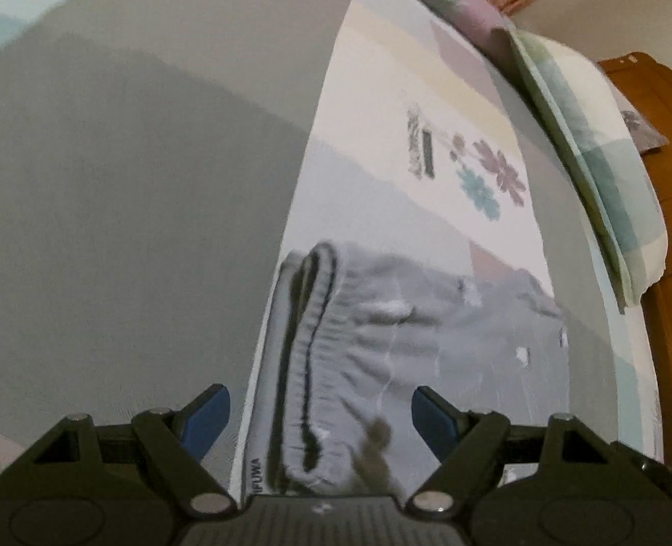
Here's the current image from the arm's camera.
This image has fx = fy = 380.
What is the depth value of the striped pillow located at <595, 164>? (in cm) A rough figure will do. 67 cm.
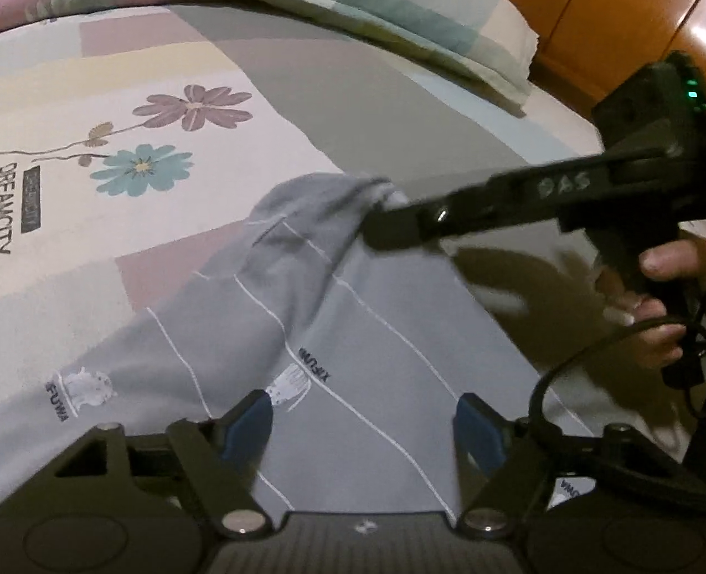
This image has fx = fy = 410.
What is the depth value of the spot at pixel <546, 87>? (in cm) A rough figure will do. 81 cm.
